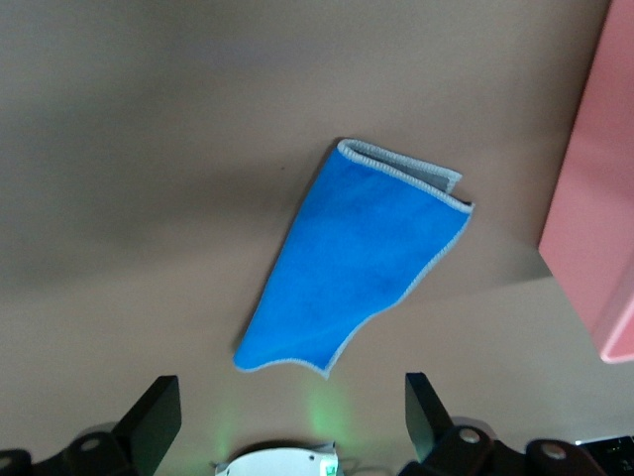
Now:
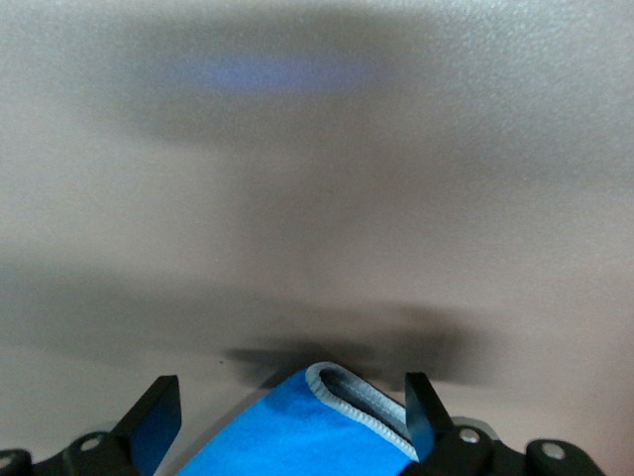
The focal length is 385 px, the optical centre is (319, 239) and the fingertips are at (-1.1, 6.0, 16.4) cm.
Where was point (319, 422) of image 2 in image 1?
[355, 175]
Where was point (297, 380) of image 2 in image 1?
[334, 154]
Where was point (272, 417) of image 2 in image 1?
[327, 184]
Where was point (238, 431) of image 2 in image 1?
[308, 205]
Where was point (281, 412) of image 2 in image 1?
[331, 177]
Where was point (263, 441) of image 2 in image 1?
[325, 203]
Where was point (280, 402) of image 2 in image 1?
[328, 172]
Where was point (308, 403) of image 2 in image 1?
[344, 165]
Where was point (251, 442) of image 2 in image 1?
[318, 208]
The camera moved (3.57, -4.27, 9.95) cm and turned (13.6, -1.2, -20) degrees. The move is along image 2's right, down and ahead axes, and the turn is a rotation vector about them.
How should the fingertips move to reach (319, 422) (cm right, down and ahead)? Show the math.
Match in image 1: (355, 175)
Lens distortion: small
With the camera's turn undone = (355, 175) rotated by (-13.6, 1.2, 20) degrees = (367, 283)
Disparity in y = 283 - 422 = -139 px
Pixels from centre = 283 - 239 = 44 px
Depth = (focal length * move down - pixels from centre * move ahead) / disparity = (385 * (-4.27) - 44 * 9.95) / (-139) = (-1643.95 - 437.8) / (-139) = -2081.75 / (-139) = 15.0 cm
Right of the camera = (x - centre x) * depth / focal length = (319 - 319) * 15.0 / 385 = 0.0 cm
Down from the camera = (y - centre y) * depth / focal length = (422 - 239) * 15.0 / 385 = 7.1 cm
Offset = (right, down, depth) - fingertips = (0.0, 7.1, 15.0) - (-1.1, 6.0, 16.4) = (1.1, 1.1, -1.4) cm
If I closed now, would that point be between the fingertips? maybe
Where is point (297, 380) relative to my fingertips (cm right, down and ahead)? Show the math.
Match in image 1: (334, 154)
Lens distortion: small
With the camera's turn undone = (334, 154) rotated by (-13.6, 1.2, 20) degrees = (354, 256)
Disparity in y = 256 - 380 = -124 px
Pixels from centre = 256 - 239 = 17 px
Depth = (focal length * move down - pixels from centre * move ahead) / disparity = (385 * (-4.27) - 17 * 9.95) / (-124) = (-1643.95 - 169.15) / (-124) = -1813.1 / (-124) = 14.6 cm
Right of the camera = (x - centre x) * depth / focal length = (297 - 319) * 14.6 / 385 = -0.8 cm
Down from the camera = (y - centre y) * depth / focal length = (380 - 239) * 14.6 / 385 = 5.3 cm
Offset = (right, down, depth) - fingertips = (-0.8, 5.3, 14.6) - (-1.1, 6.0, 16.4) = (0.3, -0.7, -1.8) cm
If I closed now, would that point be between the fingertips? yes
